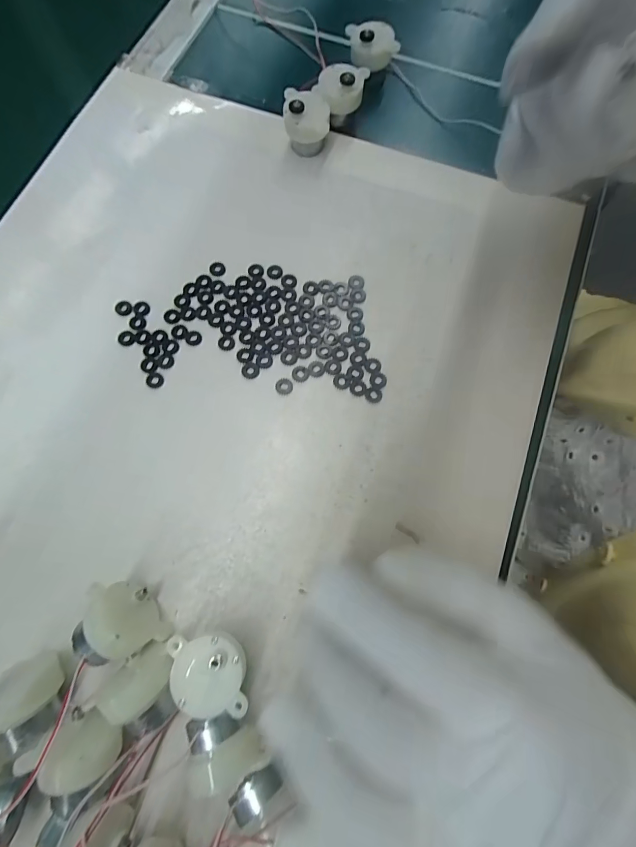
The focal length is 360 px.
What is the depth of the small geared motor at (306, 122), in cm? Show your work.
Endpoints: (306, 90), (306, 157)
True span ≈ 4.8 cm
Span in pixels = 157 − 90 = 67 px
Distance = focal length × true span / span in pixels = 360 × 4.8 / 67 = 25.8 cm
